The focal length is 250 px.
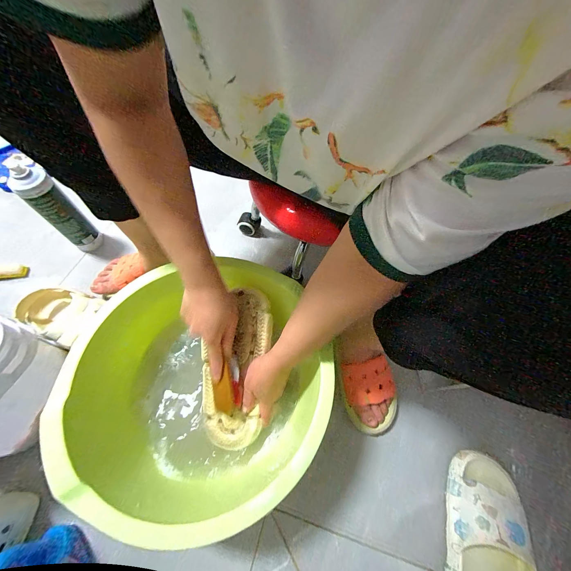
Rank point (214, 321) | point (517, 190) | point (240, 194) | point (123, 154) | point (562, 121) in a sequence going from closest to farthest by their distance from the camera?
point (562, 121)
point (517, 190)
point (123, 154)
point (214, 321)
point (240, 194)

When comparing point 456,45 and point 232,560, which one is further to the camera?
point 232,560

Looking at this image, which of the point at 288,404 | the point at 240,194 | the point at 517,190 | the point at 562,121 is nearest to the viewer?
the point at 562,121

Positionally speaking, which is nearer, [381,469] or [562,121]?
[562,121]

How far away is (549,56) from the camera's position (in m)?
0.088

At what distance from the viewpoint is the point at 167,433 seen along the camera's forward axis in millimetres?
426

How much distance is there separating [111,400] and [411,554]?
1.792 ft

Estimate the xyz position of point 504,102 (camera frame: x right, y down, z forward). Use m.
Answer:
(0.091, -0.076, 0.104)

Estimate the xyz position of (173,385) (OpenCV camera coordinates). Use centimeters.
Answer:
(-20.4, 18.2, 45.7)

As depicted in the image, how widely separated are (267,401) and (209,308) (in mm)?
187

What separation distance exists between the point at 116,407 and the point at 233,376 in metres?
0.202

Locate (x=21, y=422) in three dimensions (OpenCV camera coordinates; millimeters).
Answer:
(-423, 219, 401)

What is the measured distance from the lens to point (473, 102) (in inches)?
4.34

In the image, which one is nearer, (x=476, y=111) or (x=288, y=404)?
(x=476, y=111)

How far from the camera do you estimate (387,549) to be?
1.339 feet

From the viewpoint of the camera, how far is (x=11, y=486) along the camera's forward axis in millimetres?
415

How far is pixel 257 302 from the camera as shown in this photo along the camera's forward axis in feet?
1.464

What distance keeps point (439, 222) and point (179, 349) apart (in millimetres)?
474

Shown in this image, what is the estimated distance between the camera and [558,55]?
8.7 centimetres

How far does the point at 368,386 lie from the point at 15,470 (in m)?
0.632

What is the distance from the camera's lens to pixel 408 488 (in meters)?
0.443

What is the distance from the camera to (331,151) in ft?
0.578

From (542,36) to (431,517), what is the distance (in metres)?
0.607
